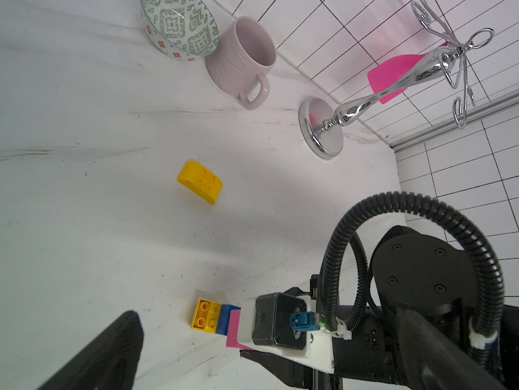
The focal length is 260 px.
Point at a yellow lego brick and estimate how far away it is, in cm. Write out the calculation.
Position in the image: (198, 178)
Opposite edges: (183, 168), (219, 193)
Size in the image = sqrt((219 - 183)^2 + (193 - 168)^2) = 44 px
Real size: about 6.2 cm
Distance = focal length * real size / size in the image = 260 * 6.2 / 44 = 36.6 cm
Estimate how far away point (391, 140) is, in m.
0.90
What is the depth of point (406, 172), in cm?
88.9
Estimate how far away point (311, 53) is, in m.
0.61
